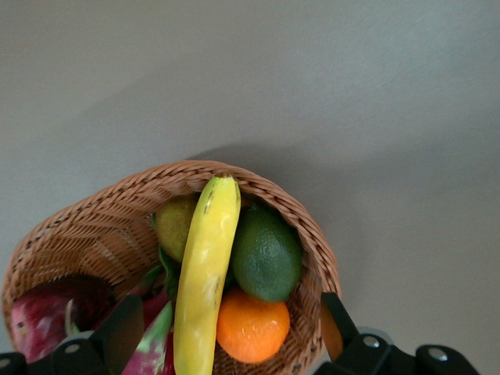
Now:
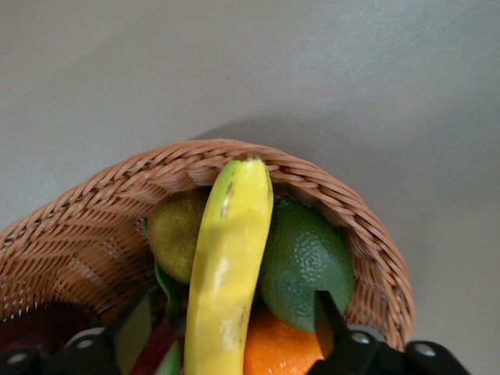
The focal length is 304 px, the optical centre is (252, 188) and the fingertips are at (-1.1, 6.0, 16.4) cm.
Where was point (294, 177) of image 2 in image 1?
[258, 190]
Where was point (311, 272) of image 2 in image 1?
[266, 256]
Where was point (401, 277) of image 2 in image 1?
[330, 265]
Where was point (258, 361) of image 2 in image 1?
[228, 320]
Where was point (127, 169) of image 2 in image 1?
[145, 177]
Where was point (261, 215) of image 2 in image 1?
[231, 214]
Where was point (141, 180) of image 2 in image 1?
[153, 185]
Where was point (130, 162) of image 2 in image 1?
[147, 172]
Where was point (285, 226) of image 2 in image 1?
[251, 223]
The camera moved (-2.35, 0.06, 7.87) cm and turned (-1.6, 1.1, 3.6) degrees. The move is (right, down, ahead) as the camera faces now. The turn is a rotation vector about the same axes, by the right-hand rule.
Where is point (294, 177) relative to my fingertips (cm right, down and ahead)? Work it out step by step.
Match in image 1: (258, 190)
Lens distortion: small
Without the rotation = (258, 190) rotated by (1.6, -1.1, -3.6) degrees = (252, 181)
Shift in x = 252 - 294 = -42 px
Pixels from centre = 252 - 252 = 0 px
Depth = (focal length × move right - pixels from centre × move ahead) / shift = (304 × (-2.35) - 0 × 7.87) / (-42) = (-714.4 - 0) / (-42) = -714.4 / (-42) = 17.0 cm
Right of the camera = (x - centre x) × depth / focal length = (294 - 252) × 17.0 / 304 = 2.3 cm
Down from the camera = (y - centre y) × depth / focal length = (177 - 188) × 17.0 / 304 = -0.6 cm
Offset = (right, down, depth) - fingertips = (2.3, -0.6, 17.0) - (-1.1, 6.0, 16.4) = (3.4, -6.6, 0.6) cm
Is that point where the fingertips would close? no
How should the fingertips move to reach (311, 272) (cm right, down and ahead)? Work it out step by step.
Match in image 1: (266, 256)
Lens distortion: small
Without the rotation = (266, 256) rotated by (1.6, -1.1, -3.6) degrees = (264, 246)
Shift in x = 264 - 311 = -47 px
Pixels from centre = 264 - 252 = 12 px
Depth = (focal length × move right - pixels from centre × move ahead) / shift = (304 × (-2.35) - 12 × 7.87) / (-47) = (-714.4 - 94.44) / (-47) = -808.84 / (-47) = 17.2 cm
Right of the camera = (x - centre x) × depth / focal length = (311 - 252) × 17.2 / 304 = 3.3 cm
Down from the camera = (y - centre y) × depth / focal length = (272 - 188) × 17.2 / 304 = 4.8 cm
Offset = (right, down, depth) - fingertips = (3.3, 4.8, 17.2) - (-1.1, 6.0, 16.4) = (4.4, -1.2, 0.8) cm
Is that point where the fingertips would close? maybe
